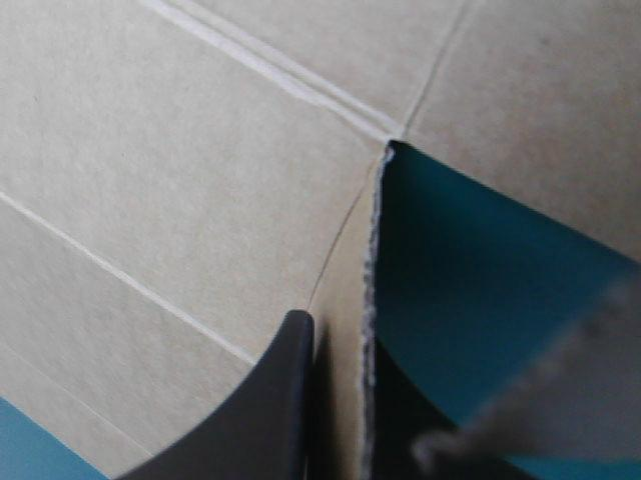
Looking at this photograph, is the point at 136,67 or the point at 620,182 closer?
the point at 620,182

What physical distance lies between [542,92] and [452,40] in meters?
0.019

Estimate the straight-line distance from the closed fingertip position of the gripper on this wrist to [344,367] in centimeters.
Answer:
2.8

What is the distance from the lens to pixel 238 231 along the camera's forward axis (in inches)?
5.90

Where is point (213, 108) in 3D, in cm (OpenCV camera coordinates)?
(-2.8, -2.9, 13.1)

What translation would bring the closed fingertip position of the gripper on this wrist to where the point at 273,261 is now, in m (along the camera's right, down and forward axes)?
(-0.015, -0.019, 0.027)

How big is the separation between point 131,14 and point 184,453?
110 mm

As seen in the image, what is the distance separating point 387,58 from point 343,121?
0.018 meters

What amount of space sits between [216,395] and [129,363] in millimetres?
53

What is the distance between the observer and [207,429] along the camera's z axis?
0.071 meters

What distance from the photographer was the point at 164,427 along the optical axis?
0.257 m

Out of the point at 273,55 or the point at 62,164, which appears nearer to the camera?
the point at 273,55

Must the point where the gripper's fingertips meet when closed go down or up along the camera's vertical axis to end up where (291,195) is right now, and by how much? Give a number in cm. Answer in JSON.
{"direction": "up", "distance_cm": 3.8}

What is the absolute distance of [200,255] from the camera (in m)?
0.165

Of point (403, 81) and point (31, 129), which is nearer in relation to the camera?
point (403, 81)

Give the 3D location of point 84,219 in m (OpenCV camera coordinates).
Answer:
(-0.088, 0.001, 0.186)

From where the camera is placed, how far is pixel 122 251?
0.186 meters

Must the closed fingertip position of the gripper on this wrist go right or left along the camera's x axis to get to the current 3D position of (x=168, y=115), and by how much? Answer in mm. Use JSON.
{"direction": "left", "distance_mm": 44}

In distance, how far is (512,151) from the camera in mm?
102

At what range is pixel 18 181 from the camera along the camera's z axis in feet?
0.637

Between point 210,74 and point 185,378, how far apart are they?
14.4 centimetres

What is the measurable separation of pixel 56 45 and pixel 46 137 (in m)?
0.036

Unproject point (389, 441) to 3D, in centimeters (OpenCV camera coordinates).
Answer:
(1.0, 3.1, 6.8)

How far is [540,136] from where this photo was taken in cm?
9.7

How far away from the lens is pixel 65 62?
0.488 ft
